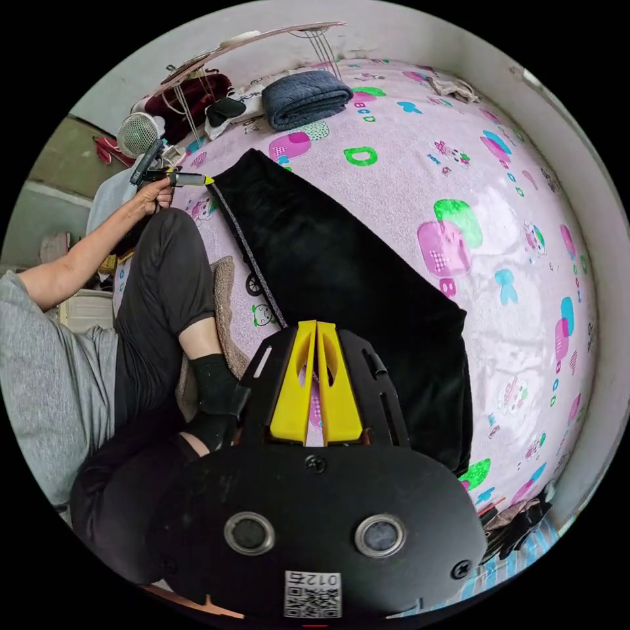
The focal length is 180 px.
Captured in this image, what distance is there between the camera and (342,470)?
0.043 metres

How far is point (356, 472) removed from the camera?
0.138ft

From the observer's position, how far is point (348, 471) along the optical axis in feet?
0.139
